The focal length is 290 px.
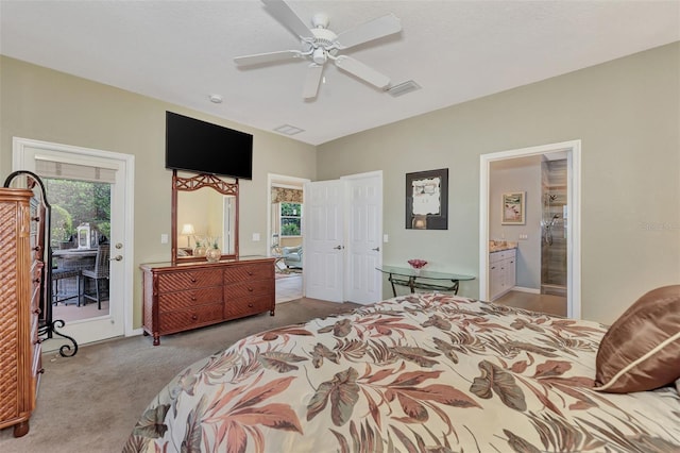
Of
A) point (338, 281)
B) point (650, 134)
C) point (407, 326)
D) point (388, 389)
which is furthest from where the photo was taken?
point (338, 281)

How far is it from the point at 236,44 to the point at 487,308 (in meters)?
2.76

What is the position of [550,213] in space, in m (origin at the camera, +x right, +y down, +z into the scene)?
(3.93, -0.25, 5.48)

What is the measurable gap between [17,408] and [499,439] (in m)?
2.51

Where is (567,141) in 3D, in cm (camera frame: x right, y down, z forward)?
(227, -84, 292)

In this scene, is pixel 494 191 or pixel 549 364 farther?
pixel 494 191

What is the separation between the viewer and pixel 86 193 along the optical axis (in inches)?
123

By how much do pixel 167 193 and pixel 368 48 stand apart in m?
2.84

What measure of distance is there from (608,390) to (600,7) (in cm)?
249

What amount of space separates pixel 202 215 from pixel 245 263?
883 mm

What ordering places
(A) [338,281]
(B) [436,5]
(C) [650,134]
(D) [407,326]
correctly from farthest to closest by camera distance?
(A) [338,281]
(C) [650,134]
(B) [436,5]
(D) [407,326]

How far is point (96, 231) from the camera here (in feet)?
10.4

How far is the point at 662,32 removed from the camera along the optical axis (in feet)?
7.51

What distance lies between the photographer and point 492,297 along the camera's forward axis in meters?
4.79

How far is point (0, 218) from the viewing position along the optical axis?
161cm

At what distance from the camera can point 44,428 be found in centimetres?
182

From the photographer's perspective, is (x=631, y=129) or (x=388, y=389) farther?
(x=631, y=129)

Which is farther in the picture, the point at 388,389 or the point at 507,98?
the point at 507,98

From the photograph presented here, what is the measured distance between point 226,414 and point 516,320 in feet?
4.94

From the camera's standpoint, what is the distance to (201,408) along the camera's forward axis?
920 mm

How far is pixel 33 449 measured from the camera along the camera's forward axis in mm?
1646

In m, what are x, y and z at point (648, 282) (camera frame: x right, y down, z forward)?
(2.66, 0.48, 2.54)

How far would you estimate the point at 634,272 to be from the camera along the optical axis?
2.60 m
